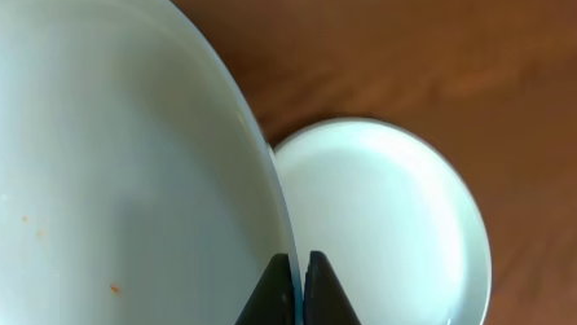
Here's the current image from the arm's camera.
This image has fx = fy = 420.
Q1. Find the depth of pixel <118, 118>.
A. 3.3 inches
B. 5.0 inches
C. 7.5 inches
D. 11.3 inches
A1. B

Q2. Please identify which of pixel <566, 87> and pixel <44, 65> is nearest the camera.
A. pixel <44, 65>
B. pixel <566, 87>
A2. A

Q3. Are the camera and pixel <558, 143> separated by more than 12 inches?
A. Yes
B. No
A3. A

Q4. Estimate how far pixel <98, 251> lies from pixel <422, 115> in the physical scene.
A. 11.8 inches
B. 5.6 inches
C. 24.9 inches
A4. A

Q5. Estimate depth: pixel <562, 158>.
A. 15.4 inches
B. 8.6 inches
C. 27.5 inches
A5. A

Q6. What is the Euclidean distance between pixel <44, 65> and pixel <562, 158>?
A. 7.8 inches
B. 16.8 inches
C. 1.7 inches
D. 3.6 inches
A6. B

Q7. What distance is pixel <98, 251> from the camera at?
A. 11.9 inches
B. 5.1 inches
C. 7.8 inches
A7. B

